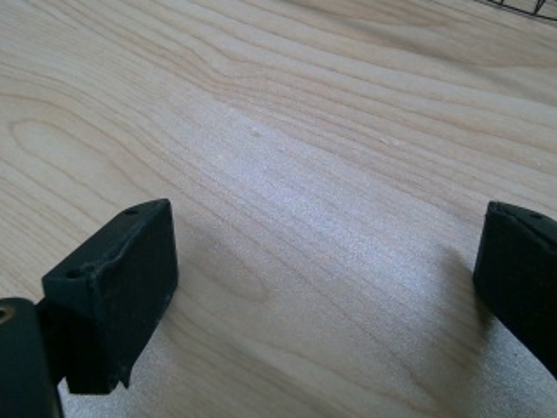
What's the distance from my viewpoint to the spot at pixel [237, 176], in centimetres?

11.7

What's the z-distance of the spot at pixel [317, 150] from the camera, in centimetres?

12.0

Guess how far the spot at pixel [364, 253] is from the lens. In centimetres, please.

10.4

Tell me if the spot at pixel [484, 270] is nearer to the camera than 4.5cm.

Nope

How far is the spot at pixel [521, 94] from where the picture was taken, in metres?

0.128

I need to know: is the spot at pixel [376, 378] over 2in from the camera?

Yep

